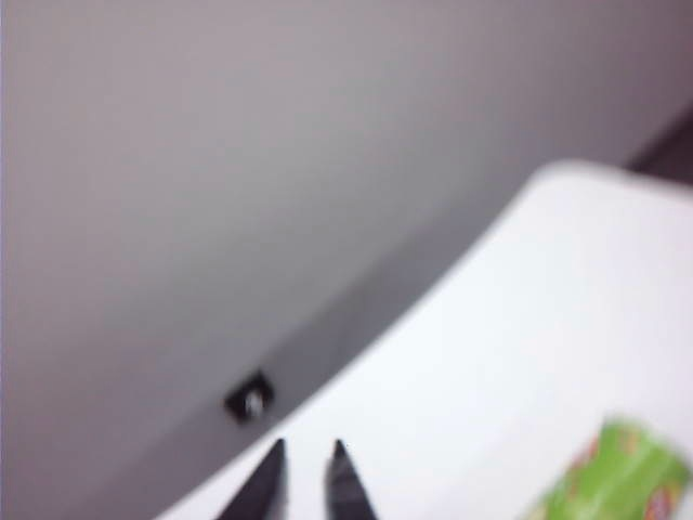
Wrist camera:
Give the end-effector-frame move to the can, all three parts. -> right by 19.1 cm, down by 20.7 cm, forward by 15.6 cm
